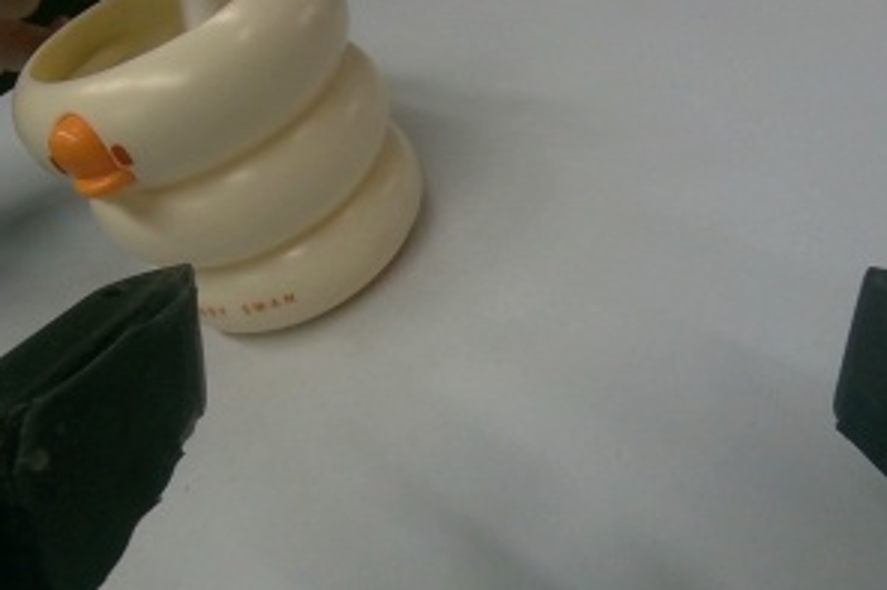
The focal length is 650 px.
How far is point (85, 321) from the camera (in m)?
0.073
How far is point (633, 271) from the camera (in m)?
0.191
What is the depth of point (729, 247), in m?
0.186
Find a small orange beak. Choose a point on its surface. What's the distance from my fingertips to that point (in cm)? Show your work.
Where the fingertips would meet: pixel (502, 292), depth ~ 11.2 cm
Small orange beak: pixel (85, 157), depth ~ 15.7 cm
Ahead = object depth - fingertip depth = 15.7 - 11.2 = 4.5 cm
Right of the fingertips ~ -9.7 cm
Down from the fingertips ~ -3.0 cm
Distance = sqrt(ahead**2 + right**2 + down**2) = sqrt(4.5**2 + (-9.7)**2 + (-3.0)**2) = 11.1 cm
